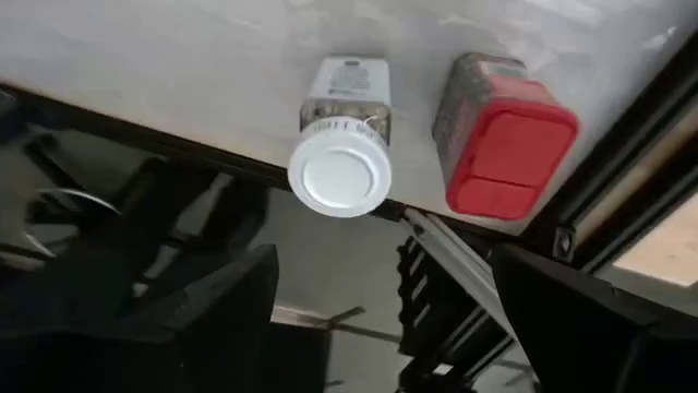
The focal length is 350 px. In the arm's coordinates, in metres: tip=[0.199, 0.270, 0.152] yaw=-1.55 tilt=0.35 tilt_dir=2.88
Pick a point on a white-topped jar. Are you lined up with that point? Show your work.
White-topped jar: at (344, 164)
Going straight down, the gripper lands at: (393, 160)
Offset right in the picture ≈ -0.020 m
Offset up in the picture ≈ -0.002 m
Picture right, in the arm's axes = (cos(yaw), sin(yaw)) = (cos(-1.55), sin(-1.55)) = (0.021, -1.000)
Picture up, in the arm's axes = (-sin(yaw), cos(yaw)) = (1.000, 0.021)
Move = offset right · picture right + offset up · picture up = -0.020 · (0.021, -1.000) + (-0.002) · (1.000, 0.021) = (-0.002, 0.020) m
Goal = tip + move = (0.199, 0.270) + (-0.002, 0.020) = (0.197, 0.290) m
Distance to move = √((-0.002)² + 0.020²) = 0.02010 m
Lined up (within 0.02 m)? 0.02010 ≥ 0.02, so no
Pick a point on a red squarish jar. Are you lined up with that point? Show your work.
Red squarish jar: at (502, 147)
Going straight down, the gripper lands at: (393, 160)
Offset right in the picture ≈ 0.052 m
Offset up in the picture ≈ -0.005 m, after correcting for the viewing angle (in raw pixels, the point is above the landing spot)
Picture right, in the arm's axes = (cos(yaw), sin(yaw)) = (cos(-1.55), sin(-1.55)) = (0.021, -1.000)
Picture up, in the arm's axes = (-sin(yaw), cos(yaw)) = (1.000, 0.021)
Move = offset right · picture right + offset up · picture up = 0.052 · (0.021, -1.000) + (-0.005) · (1.000, 0.021) = (-0.004, -0.052) m
Goal = tip + move = (0.199, 0.270) + (-0.004, -0.052) = (0.195, 0.218) m
Distance to move = √((-0.004)² + (-0.052)²) = 0.052 m
Lined up (within 0.02 m)? 0.052 ≥ 0.02, so no
